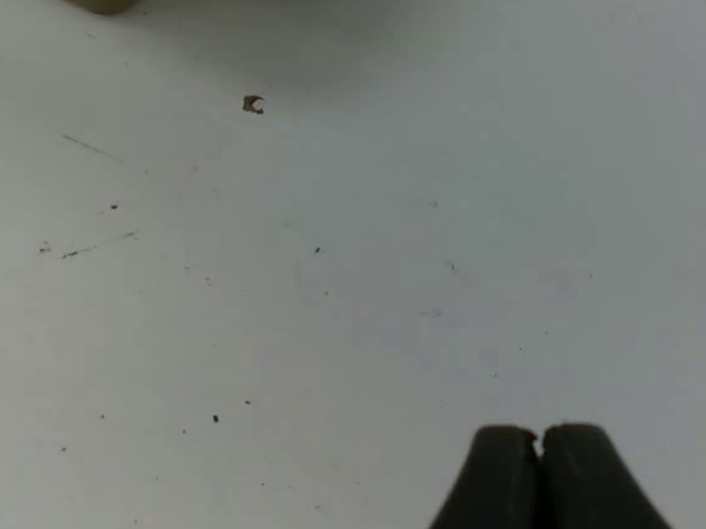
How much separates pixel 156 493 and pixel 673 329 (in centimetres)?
19.6

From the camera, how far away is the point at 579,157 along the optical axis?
0.460 metres

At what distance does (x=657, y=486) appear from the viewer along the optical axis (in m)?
0.370

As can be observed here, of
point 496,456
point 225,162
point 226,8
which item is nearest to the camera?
point 496,456

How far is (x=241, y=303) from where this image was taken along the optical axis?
0.383 meters

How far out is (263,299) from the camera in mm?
387

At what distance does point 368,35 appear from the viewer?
1.573 ft

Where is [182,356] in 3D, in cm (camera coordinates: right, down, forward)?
(-5.3, 2.9, 36.7)

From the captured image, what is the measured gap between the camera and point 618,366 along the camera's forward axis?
0.398 metres

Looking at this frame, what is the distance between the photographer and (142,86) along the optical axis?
0.435m

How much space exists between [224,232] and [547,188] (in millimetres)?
132

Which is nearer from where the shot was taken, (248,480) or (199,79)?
(248,480)

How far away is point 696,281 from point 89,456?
234mm

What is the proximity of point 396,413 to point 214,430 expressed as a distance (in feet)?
0.191

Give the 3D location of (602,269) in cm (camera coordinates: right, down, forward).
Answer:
(9.6, 0.2, 42.4)

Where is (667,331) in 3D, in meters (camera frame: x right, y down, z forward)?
(0.118, 0.025, 0.412)

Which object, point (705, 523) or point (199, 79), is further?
point (199, 79)

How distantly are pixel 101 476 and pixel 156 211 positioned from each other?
10.0 cm

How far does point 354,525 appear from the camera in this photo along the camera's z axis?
1.127 feet

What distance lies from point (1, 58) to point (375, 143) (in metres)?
0.140

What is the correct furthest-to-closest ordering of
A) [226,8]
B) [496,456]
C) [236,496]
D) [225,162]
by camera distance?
[226,8] → [225,162] → [236,496] → [496,456]

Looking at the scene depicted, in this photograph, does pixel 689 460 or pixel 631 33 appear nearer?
pixel 689 460

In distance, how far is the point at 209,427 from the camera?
35.5cm
